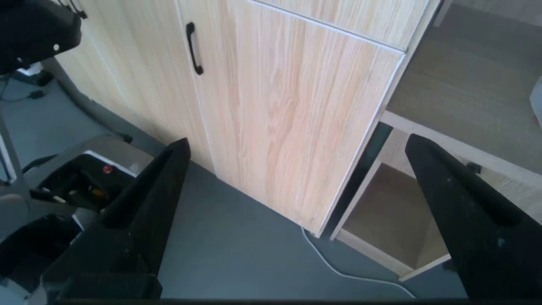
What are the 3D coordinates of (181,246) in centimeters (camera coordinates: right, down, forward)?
(-32.1, 31.9, 102.1)

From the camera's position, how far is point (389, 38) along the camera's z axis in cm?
39.1

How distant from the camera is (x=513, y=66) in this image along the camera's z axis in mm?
569

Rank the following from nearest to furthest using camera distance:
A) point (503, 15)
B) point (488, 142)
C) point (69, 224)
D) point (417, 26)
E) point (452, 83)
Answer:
point (417, 26)
point (488, 142)
point (452, 83)
point (503, 15)
point (69, 224)

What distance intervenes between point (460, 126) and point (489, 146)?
2.05 inches

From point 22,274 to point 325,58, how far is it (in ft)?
4.24

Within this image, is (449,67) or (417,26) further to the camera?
(449,67)

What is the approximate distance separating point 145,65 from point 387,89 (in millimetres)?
667

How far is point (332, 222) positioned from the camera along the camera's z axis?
103.1cm

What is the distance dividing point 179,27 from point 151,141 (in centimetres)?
78.9

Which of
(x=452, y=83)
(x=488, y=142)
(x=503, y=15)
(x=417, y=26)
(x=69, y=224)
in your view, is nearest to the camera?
(x=417, y=26)

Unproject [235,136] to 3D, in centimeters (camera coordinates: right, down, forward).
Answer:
(-10.0, -6.5, 80.6)

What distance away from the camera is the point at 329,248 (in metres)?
1.05

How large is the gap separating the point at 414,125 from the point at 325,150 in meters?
0.20

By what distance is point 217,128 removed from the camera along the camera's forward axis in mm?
827

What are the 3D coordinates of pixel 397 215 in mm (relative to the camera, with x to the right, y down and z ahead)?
(456, 200, 996)

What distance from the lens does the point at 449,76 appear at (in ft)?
1.77

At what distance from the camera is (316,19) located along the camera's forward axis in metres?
0.43

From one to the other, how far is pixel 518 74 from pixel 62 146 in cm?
163.8

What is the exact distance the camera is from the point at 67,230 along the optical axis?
0.97 meters

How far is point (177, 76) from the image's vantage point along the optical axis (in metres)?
0.75

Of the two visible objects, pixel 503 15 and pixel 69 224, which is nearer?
pixel 503 15

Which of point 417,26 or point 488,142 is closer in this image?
point 417,26
